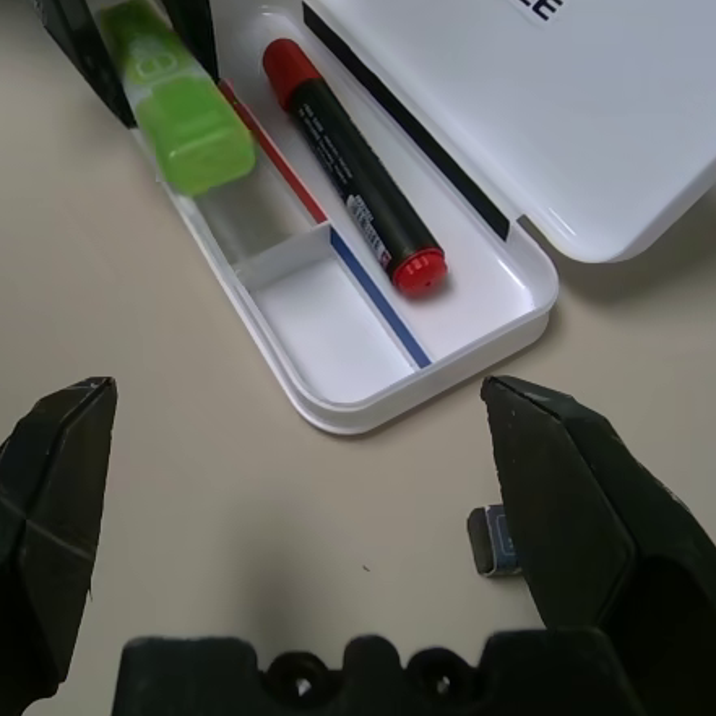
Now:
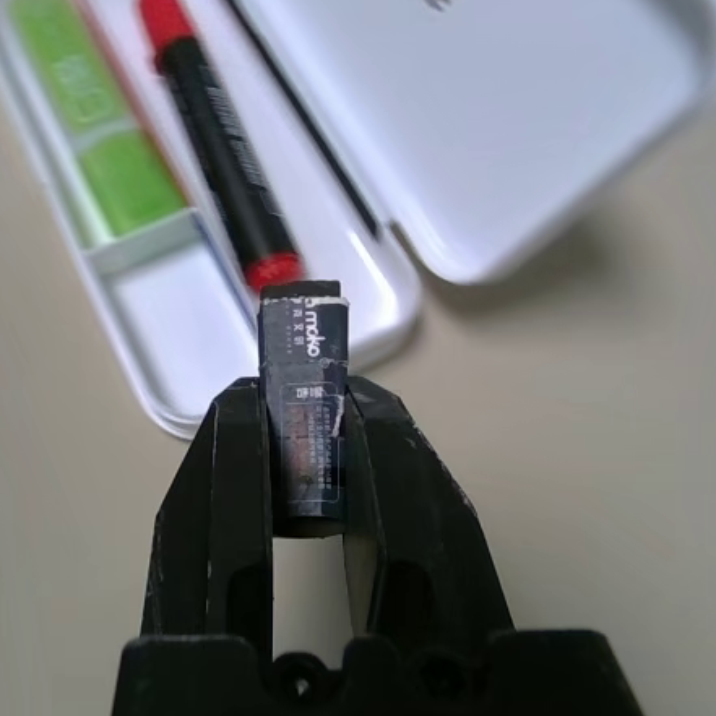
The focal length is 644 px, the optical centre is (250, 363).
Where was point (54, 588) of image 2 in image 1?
[219, 572]
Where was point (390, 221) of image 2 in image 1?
[518, 216]
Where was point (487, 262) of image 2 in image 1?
[622, 241]
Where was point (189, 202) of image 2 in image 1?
[324, 218]
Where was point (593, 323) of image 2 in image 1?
out of view
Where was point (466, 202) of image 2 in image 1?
[595, 186]
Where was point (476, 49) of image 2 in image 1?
[590, 45]
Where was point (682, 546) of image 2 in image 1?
out of view
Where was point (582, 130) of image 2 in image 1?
[711, 95]
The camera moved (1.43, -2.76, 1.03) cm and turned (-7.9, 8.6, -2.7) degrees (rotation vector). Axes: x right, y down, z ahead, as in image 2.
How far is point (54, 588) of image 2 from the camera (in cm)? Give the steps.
Same point in image 1: (219, 572)
Lens distortion: small
Corrected for the turn = (219, 572) rotated by (7.9, -8.6, 2.7) degrees = (116, 477)
Disparity in y = 477 - 588 = -111 px
Pixels from centre = 477 - 363 = 114 px
Depth = (focal length * move down - pixels from centre * move ahead) / disparity = (644 * (-2.76) - 114 * 1.03) / (-111) = (-1777.44 - 117.42) / (-111) = -1894.86 / (-111) = 17.1 cm
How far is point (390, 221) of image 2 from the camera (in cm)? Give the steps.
Same point in image 1: (518, 216)
Lens distortion: small
Corrected for the turn = (518, 216) rotated by (7.9, -8.6, 2.7) degrees = (427, 140)
Disparity in y = 140 - 221 = -81 px
Pixels from centre = 140 - 363 = -223 px
Depth = (focal length * move down - pixels from centre * move ahead) / disparity = (644 * (-2.76) - (-223) * 1.03) / (-81) = (-1777.44 - (-229.69)) / (-81) = -1547.75 / (-81) = 19.1 cm
